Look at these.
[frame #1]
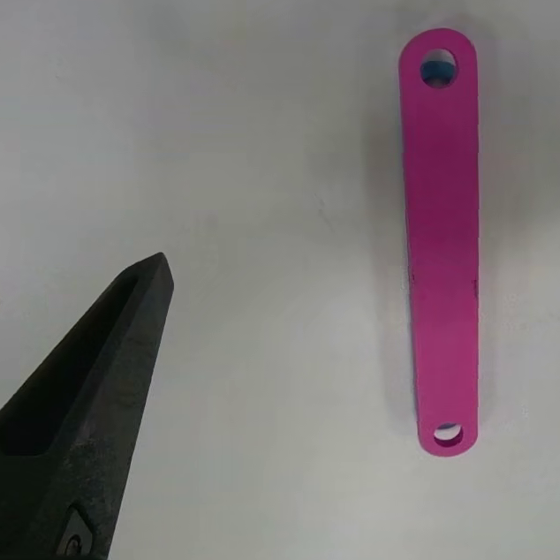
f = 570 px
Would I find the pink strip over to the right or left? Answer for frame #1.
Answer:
right
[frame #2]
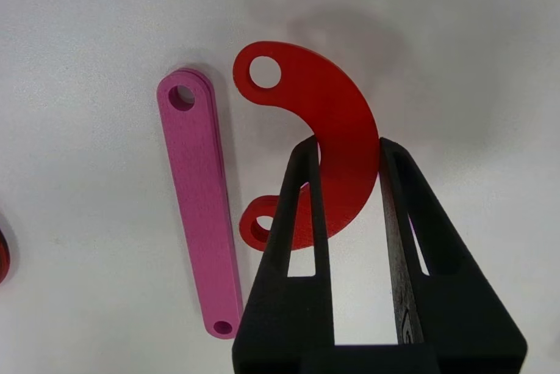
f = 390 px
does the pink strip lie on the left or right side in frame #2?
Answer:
left
